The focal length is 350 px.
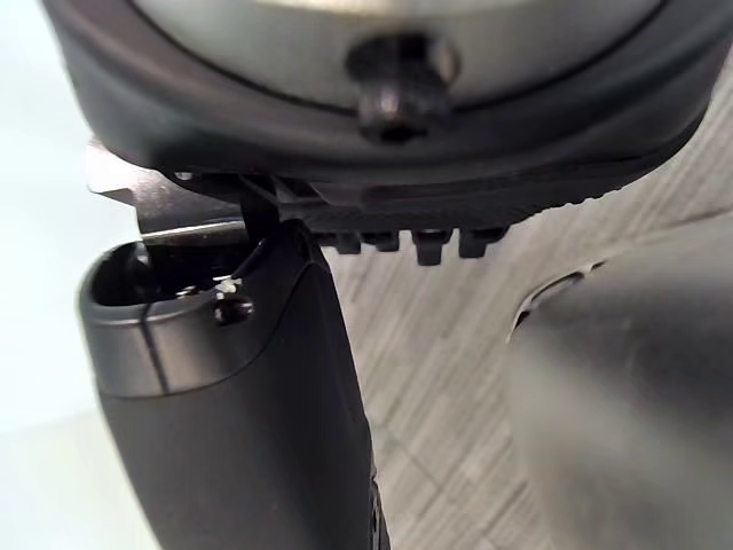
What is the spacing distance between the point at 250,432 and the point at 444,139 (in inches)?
2.16

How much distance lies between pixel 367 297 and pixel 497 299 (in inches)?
11.62

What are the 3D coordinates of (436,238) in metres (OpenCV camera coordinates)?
(0.021, -0.013, 0.113)

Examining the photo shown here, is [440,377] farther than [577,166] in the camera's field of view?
Yes

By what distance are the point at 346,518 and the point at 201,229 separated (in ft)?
0.211

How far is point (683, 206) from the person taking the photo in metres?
0.485

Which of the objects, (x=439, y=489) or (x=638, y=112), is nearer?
(x=638, y=112)

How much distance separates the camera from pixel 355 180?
6.1cm

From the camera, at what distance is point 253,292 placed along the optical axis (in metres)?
0.054

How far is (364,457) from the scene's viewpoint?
79 millimetres

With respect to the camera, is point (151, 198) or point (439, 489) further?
point (439, 489)

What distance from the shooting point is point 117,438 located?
0.053m

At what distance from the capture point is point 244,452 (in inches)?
2.15

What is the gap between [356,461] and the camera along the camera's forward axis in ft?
0.246

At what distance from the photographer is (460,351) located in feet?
2.277

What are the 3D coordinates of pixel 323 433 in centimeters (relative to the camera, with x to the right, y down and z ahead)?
(-1.0, 2.9, 6.5)

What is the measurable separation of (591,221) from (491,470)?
51.3cm

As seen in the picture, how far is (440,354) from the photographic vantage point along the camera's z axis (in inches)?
28.44

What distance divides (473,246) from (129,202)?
0.095 meters

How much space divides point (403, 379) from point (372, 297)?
0.200 metres

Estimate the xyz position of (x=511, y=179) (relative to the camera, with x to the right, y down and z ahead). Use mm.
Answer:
(27, -19, 67)
